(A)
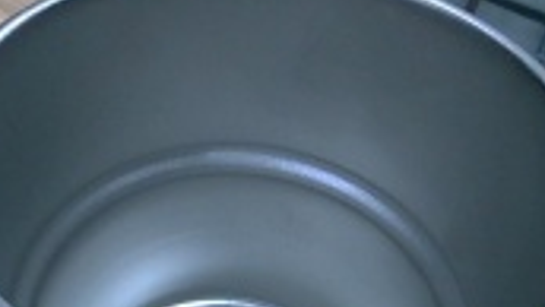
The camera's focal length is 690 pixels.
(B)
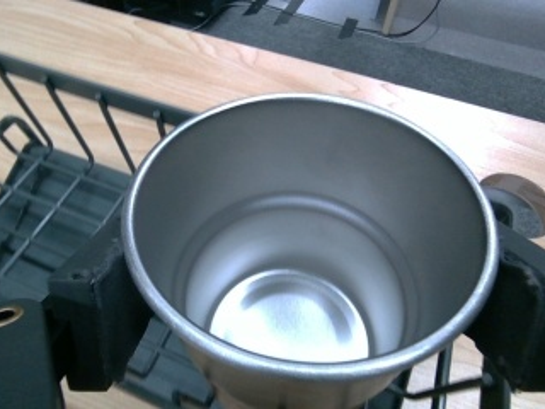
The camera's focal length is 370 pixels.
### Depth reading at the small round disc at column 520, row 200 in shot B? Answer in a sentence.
I'd estimate 263 millimeters.

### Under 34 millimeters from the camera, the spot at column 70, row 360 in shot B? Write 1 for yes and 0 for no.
0

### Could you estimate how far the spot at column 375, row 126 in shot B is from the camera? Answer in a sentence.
That's 88 millimeters.

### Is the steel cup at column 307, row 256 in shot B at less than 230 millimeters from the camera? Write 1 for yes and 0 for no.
1

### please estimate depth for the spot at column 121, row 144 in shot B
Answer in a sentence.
It's about 171 millimeters away.

